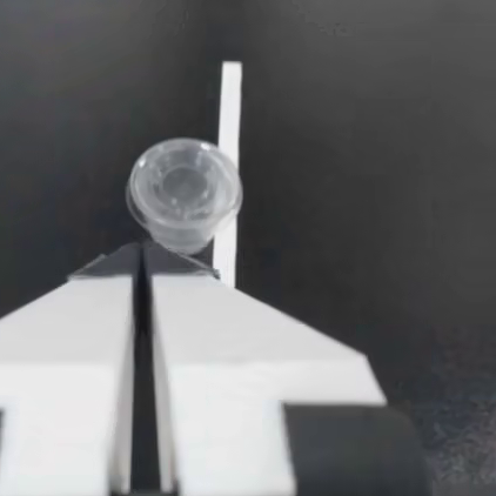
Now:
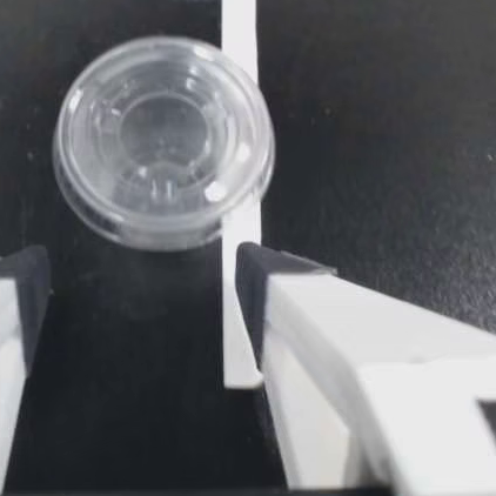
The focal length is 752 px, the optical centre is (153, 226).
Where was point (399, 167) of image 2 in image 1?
[312, 215]
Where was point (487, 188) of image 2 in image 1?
[360, 228]
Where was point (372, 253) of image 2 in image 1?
[295, 256]
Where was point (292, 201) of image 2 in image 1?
[253, 228]
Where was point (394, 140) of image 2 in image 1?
[311, 201]
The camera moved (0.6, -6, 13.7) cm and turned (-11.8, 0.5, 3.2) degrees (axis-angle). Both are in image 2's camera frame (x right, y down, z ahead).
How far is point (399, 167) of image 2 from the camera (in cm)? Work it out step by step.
Same point in image 1: (312, 215)
Lens distortion: small
With the camera's turn undone = (312, 215) rotated by (11.8, -0.5, -3.2) degrees = (304, 49)
Disparity in y = 49 - 167 = -118 px
Pixels from centre = 49 - 226 = -177 px
Depth = (focal length · move down - pixels from centre · move ahead) / disparity = (752 · (-6) - (-177) · 13.7) / (-118) = (-4512 - (-2424.9)) / (-118) = -2087.1 / (-118) = 17.7 cm
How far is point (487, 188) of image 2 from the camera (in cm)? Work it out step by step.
Same point in image 1: (360, 228)
Lens distortion: small
With the camera's turn undone = (360, 228) rotated by (11.8, -0.5, -3.2) degrees = (353, 59)
Disparity in x = 353 - 487 = -134 px
Pixels from centre = 353 - 153 = 200 px
Depth = (focal length · move right - pixels from centre · move ahead) / disparity = (752 · 0.6 - 200 · 13.7) / (-134) = (451.2 - 2740) / (-134) = -2288.8 / (-134) = 17.1 cm
